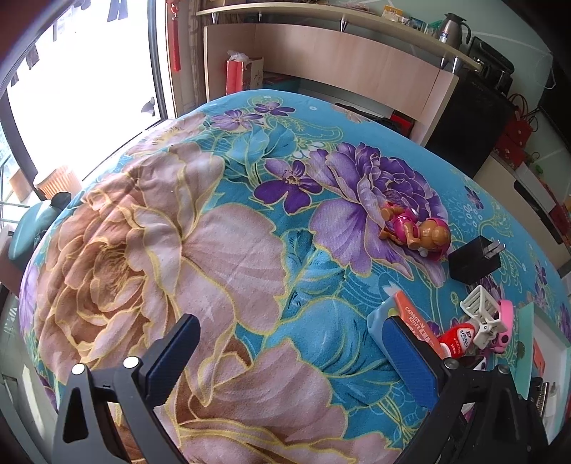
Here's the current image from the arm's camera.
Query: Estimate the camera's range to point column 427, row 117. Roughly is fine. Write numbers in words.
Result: Thirty inches
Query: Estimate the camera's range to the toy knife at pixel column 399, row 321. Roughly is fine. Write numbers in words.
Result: Four inches
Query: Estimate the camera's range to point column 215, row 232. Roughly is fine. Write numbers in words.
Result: Seven inches
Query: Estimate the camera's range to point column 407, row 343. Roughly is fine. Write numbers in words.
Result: Three inches
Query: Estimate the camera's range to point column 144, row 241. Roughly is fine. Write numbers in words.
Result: Six inches
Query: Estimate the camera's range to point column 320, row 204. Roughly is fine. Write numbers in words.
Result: Eight inches
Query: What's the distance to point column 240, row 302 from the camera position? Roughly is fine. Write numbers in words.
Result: Six inches
